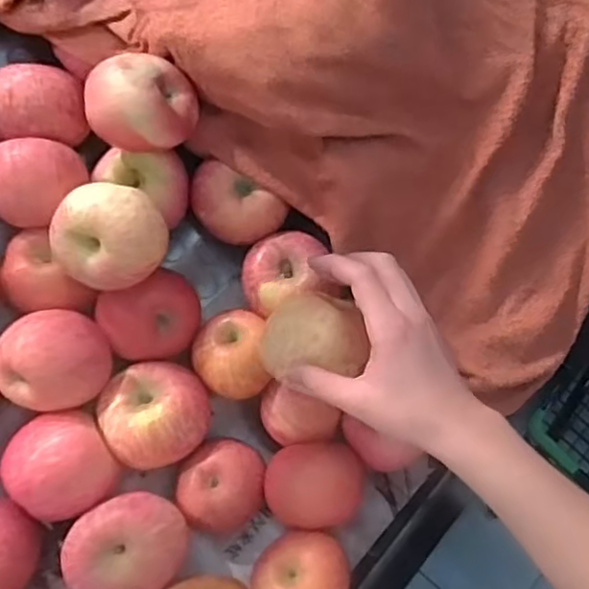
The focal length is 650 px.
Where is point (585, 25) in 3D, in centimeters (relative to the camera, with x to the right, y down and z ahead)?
(22.9, -21.3, 47.6)

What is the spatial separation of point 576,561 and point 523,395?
0.158 m

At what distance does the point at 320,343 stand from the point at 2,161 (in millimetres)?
263

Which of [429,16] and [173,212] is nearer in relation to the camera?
[429,16]

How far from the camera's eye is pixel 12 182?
51.5 cm

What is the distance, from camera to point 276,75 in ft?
1.585

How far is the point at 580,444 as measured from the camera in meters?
0.944

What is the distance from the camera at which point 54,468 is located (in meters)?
0.504

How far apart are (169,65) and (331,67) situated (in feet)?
0.408

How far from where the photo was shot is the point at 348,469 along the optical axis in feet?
1.724

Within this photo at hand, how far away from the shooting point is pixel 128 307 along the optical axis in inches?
21.33

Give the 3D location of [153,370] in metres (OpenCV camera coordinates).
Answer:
(-0.104, 0.060, 0.538)

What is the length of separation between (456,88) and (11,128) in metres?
0.335

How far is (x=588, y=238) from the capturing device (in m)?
0.518

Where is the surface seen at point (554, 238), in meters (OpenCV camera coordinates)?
(0.220, -0.048, 0.514)

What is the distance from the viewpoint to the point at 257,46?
0.482 metres

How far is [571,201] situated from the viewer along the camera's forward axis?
0.510 m

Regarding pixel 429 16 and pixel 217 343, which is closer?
pixel 429 16

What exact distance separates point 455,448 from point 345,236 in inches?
7.44

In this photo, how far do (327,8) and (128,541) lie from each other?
1.382ft
